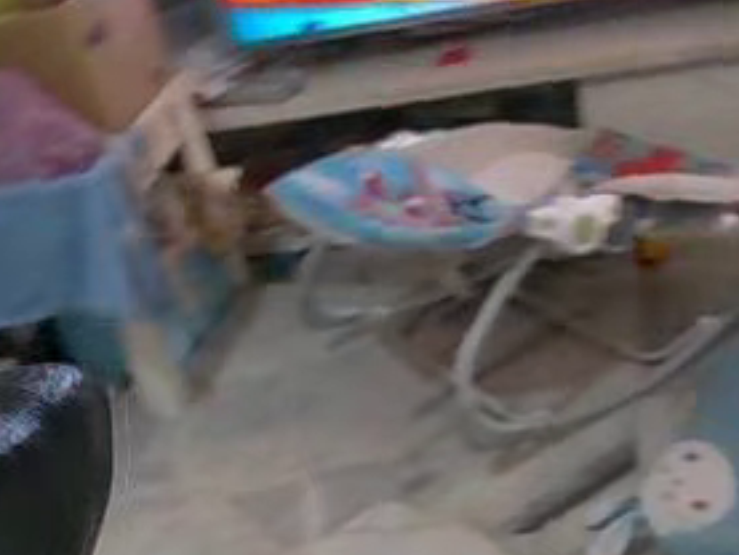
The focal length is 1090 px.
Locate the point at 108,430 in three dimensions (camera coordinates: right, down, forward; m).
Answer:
(-0.024, 0.014, 0.102)

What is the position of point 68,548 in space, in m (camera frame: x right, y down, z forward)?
(-0.024, 0.022, 0.087)

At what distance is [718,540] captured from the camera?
43.55 inches

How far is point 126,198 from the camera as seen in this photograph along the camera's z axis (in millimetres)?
1516

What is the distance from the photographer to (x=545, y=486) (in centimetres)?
131.9

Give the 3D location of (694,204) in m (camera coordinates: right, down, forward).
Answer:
(0.428, -0.095, 1.437)

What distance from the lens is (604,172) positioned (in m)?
1.632

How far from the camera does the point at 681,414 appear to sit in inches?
54.31

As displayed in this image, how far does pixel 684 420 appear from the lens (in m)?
1.366

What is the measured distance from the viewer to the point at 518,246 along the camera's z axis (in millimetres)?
1354

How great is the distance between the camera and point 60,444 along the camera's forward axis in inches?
3.38

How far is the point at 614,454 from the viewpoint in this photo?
134.0cm

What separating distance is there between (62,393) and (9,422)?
11 mm
